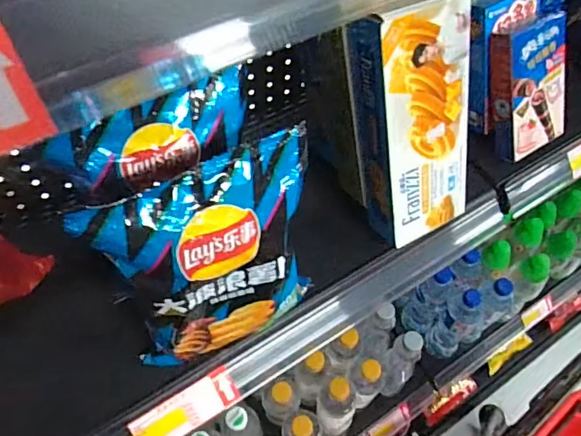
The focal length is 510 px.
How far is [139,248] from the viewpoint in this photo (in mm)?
326

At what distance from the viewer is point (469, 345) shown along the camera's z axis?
1012 mm

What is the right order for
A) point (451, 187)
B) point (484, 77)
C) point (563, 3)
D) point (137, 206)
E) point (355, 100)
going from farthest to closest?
point (563, 3), point (484, 77), point (451, 187), point (355, 100), point (137, 206)

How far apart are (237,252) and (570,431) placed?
27.50 inches

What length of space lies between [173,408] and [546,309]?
92.0cm

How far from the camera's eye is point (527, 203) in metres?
0.599

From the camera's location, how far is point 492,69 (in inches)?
21.44

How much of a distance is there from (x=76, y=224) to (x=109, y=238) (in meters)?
0.021

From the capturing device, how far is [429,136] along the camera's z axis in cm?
45.1

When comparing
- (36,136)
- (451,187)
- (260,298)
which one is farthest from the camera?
(451,187)

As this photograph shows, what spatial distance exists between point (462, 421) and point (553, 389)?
1.405ft

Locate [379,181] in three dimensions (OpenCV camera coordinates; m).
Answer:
(0.084, -0.034, 0.480)

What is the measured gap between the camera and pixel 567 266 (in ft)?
3.325

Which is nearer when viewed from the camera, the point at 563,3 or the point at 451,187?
the point at 451,187

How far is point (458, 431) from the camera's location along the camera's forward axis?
4.228 ft

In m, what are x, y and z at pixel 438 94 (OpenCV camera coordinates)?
(0.128, -0.107, 0.431)

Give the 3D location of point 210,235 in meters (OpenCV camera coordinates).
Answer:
(-0.053, 0.011, 0.343)

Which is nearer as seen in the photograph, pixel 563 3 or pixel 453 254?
pixel 453 254

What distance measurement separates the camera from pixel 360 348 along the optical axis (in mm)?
869

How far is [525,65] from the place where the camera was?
0.523 m

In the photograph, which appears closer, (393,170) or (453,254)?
(393,170)

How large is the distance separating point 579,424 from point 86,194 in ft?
2.555

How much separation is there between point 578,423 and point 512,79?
0.556 metres
